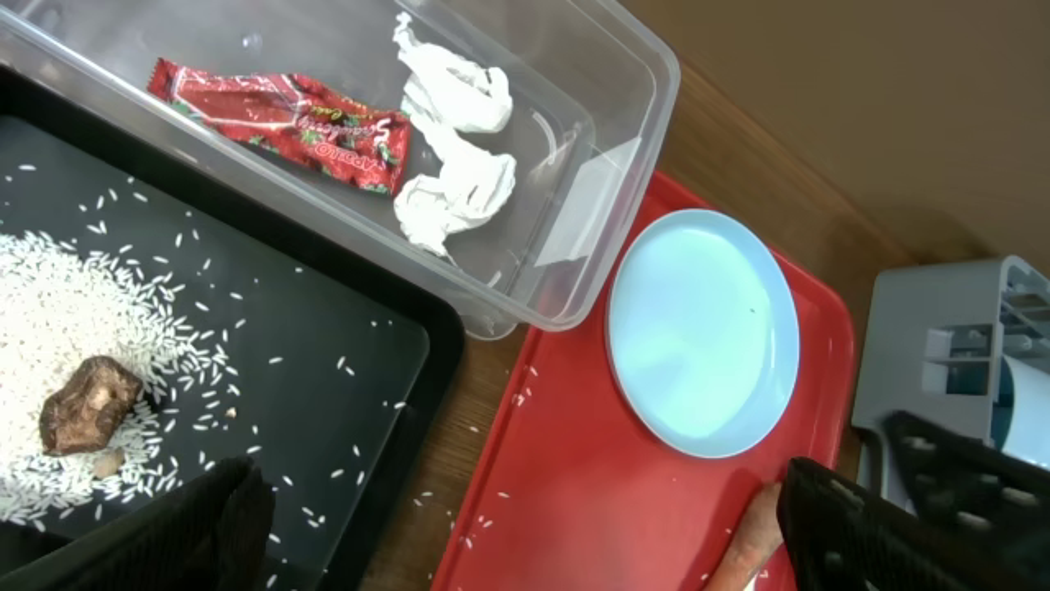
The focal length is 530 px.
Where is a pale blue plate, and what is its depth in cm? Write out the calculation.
Location: (701, 304)
Endpoints: (703, 210), (703, 457)
Span in pixels = 457 − 210 = 247 px
Real span ≈ 18.7 cm
Distance = focal length × real span ÷ span in pixels = 530 × 18.7 ÷ 247 = 40.1 cm
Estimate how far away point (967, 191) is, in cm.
45.9
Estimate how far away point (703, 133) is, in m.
0.45
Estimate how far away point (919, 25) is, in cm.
35.4
